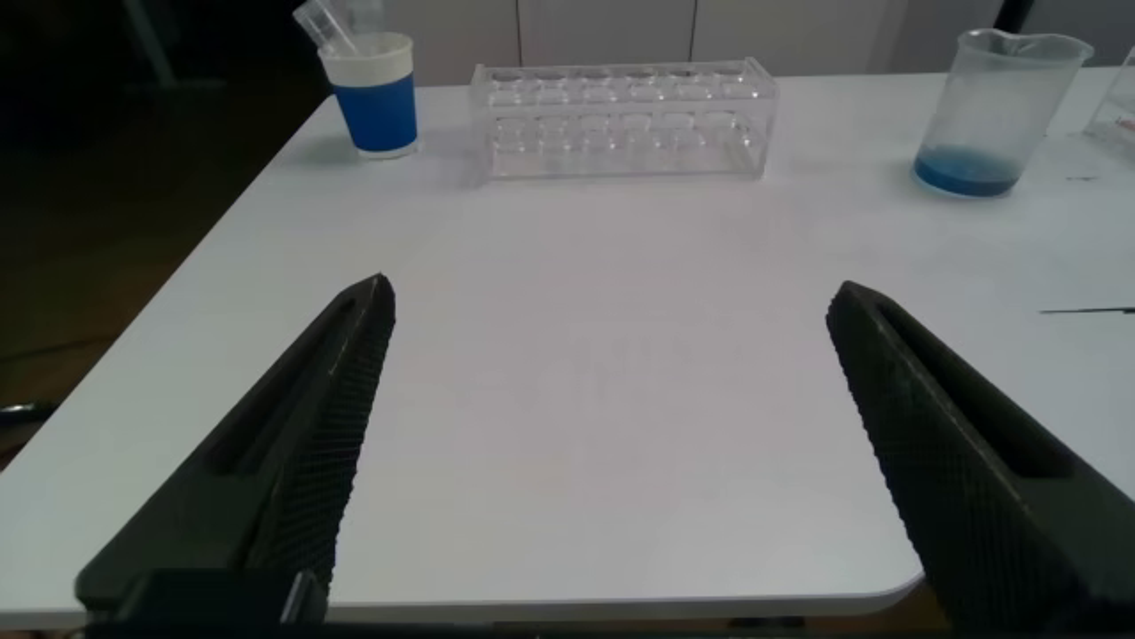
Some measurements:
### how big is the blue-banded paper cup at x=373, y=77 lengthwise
The estimate for the length of the blue-banded paper cup at x=373, y=77 is 4.1 inches.

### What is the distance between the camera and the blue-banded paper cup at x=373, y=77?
The estimated depth of the blue-banded paper cup at x=373, y=77 from the camera is 18.4 inches.

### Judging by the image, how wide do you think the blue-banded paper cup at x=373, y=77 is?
The physical width of the blue-banded paper cup at x=373, y=77 comes out to 2.4 inches.

